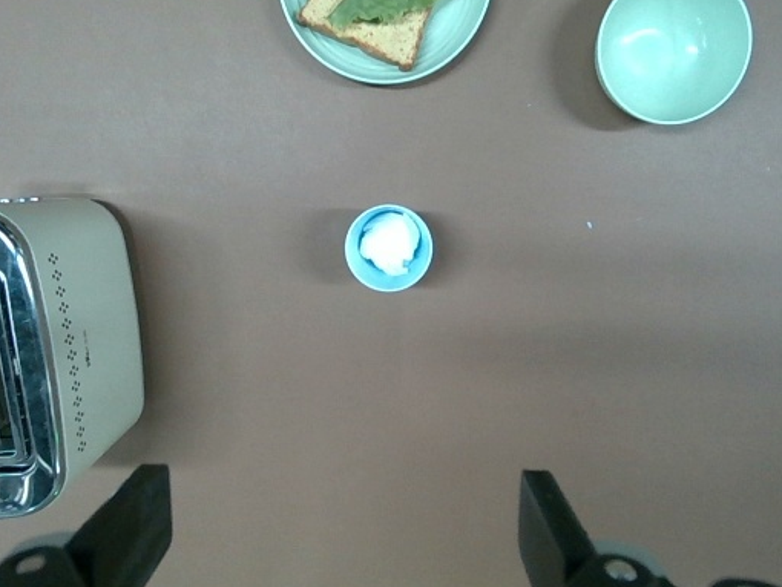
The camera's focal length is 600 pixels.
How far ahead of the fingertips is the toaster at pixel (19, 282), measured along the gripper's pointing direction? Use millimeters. 273mm
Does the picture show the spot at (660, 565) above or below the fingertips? below
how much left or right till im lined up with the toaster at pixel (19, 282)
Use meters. left 0.258m
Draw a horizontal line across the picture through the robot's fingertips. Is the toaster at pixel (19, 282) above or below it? above
